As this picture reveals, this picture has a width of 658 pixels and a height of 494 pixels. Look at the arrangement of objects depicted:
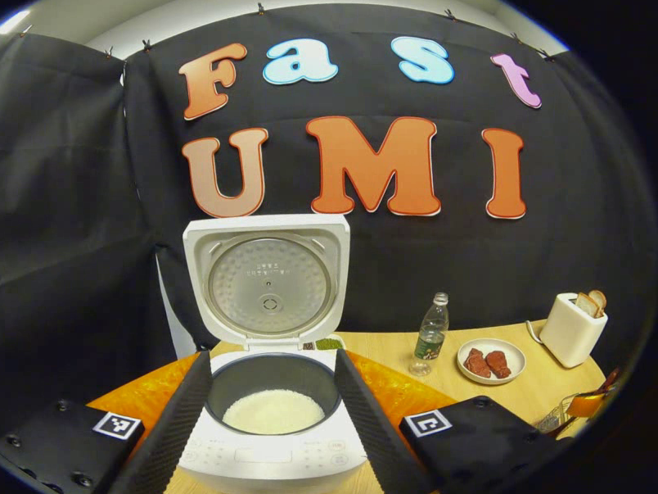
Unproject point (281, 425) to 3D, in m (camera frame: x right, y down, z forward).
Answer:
(-0.056, 0.333, 0.333)

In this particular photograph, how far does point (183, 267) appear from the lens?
96.0 centimetres

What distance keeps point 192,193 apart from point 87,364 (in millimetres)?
803

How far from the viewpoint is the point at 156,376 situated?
91mm

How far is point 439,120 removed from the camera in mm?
610

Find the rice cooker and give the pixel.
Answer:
[267,436]

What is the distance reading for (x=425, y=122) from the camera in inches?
24.28

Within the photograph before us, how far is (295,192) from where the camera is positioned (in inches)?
29.18

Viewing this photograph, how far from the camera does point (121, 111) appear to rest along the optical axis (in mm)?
702

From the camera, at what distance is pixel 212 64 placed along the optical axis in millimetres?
672

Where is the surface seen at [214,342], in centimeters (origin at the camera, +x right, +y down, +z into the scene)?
(-52.5, 52.4, 108.9)

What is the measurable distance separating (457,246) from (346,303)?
38.9 centimetres

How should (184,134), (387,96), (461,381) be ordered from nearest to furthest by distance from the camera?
(461,381)
(387,96)
(184,134)

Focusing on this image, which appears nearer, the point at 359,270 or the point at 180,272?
the point at 359,270

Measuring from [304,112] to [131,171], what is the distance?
2.385 feet

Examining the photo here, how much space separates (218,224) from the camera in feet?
1.12

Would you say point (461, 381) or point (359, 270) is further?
point (359, 270)

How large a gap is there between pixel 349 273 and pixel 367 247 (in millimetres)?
101
